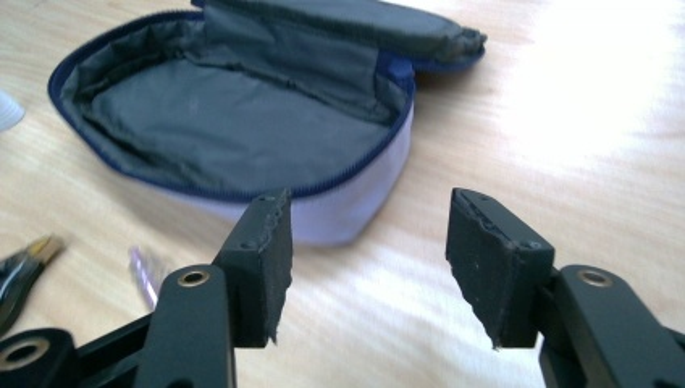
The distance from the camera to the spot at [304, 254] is 17 cm.
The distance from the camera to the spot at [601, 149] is 18 cm.
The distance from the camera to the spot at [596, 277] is 7 cm.
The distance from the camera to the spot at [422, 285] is 16 cm.
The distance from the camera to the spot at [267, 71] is 24 cm.
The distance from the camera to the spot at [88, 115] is 21 cm.
